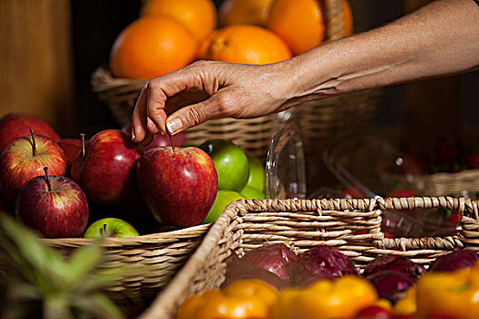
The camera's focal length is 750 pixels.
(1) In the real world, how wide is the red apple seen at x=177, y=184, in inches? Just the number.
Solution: 2.9
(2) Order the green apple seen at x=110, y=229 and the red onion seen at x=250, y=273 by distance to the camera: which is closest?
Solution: red onion
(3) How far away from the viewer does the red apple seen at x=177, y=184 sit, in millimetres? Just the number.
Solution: 693
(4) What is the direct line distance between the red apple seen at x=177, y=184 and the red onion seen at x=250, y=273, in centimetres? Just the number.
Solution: 13.1
